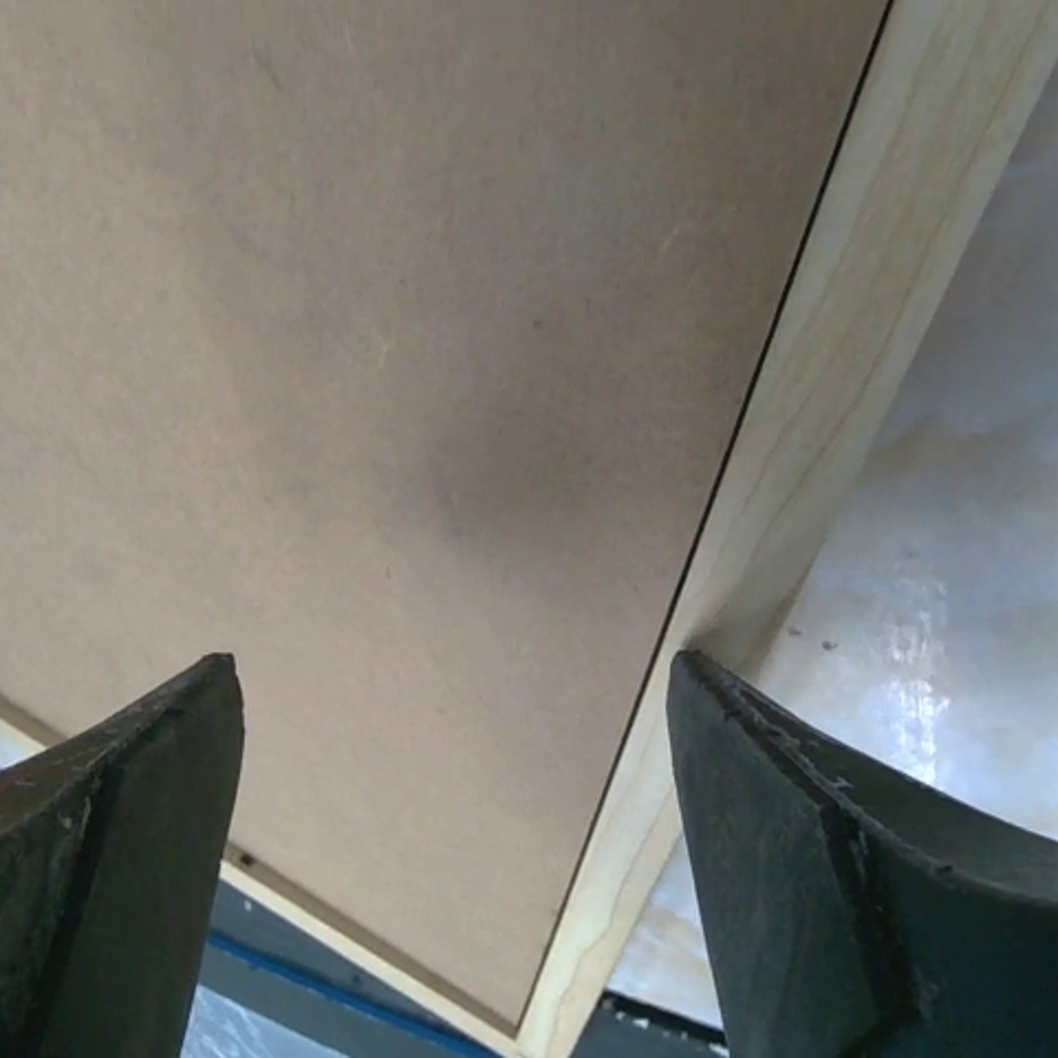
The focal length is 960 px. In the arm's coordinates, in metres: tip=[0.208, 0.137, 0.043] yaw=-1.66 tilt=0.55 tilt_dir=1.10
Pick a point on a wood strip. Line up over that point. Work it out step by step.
Wood strip: pixel (964, 60)
Spot straight below the gripper: (534, 568)
Gap right in the picture ≈ 0.045 m
Gap up in the picture ≈ 0.088 m
Picture right, in the arm's axes = (cos(yaw), sin(yaw)) = (cos(-1.66), sin(-1.66)) = (-0.089, -0.996)
Picture up, in the arm's axes = (-sin(yaw), cos(yaw)) = (0.996, -0.089)
Move = gap right × picture right + gap up × picture up = 0.045 × (-0.089, -0.996) + 0.088 × (0.996, -0.089) = (0.084, -0.053) m
Goal = tip + move = (0.208, 0.137) + (0.084, -0.053) = (0.292, 0.084) m
Length of the move = √(0.084² + (-0.053)²) = 0.099 m
Lined up before the move (within 0.02 m)? 0.099 ≥ 0.02, so no
